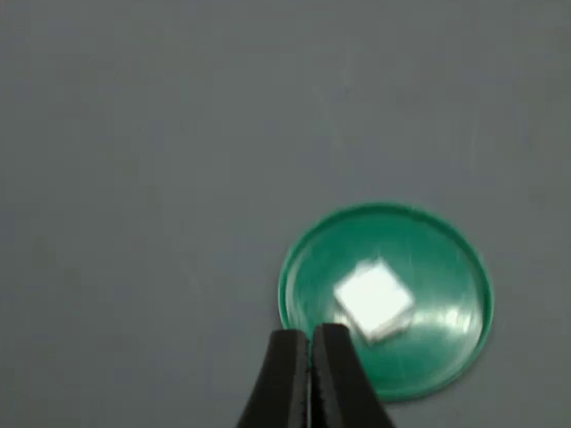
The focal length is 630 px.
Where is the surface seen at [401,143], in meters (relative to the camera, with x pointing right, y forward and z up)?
(0.055, 0.300, 0.034)

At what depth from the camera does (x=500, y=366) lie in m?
0.245

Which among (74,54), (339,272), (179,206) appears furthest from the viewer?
(74,54)

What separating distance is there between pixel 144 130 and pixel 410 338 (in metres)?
0.171

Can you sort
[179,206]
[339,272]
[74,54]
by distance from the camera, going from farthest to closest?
[74,54]
[179,206]
[339,272]

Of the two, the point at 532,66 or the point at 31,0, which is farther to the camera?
the point at 31,0

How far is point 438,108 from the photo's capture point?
1.004 ft

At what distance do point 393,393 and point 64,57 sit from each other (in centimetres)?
25.7

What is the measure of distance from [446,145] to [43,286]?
19.8 cm

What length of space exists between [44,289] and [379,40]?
0.683 feet

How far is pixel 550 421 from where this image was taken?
0.766 feet

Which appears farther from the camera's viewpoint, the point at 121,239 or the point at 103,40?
the point at 103,40

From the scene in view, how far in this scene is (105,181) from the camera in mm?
315

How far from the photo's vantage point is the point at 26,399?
0.881 ft

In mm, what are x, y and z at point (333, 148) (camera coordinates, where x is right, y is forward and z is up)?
(23, 304, 32)

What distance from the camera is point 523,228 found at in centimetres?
27.0

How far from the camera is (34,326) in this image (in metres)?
0.283

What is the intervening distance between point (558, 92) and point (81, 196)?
23.5cm

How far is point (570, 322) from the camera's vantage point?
24.9 cm

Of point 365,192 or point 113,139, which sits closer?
point 365,192

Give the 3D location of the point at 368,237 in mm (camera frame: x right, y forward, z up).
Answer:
(36, 275, -10)

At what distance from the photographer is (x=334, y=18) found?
0.343 meters

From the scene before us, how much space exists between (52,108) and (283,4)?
14.0 cm
